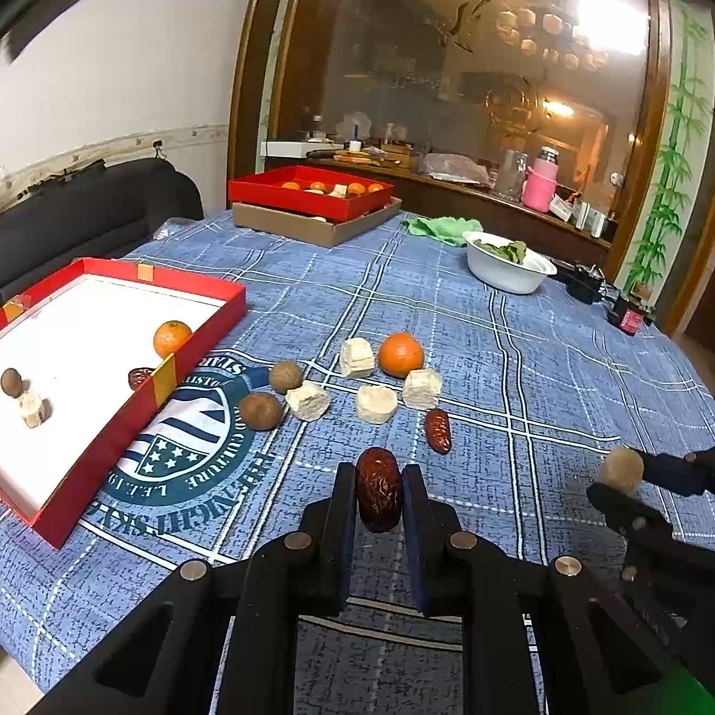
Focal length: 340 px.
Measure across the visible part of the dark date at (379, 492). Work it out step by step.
Real size ≈ 3.1 cm
Edge pixels: (378, 447), (380, 533)
Size in pixels = √((380 - 378)² + (533 - 447)²) = 86 px
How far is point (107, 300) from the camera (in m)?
0.275
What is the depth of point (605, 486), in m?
0.146
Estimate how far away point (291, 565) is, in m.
0.071
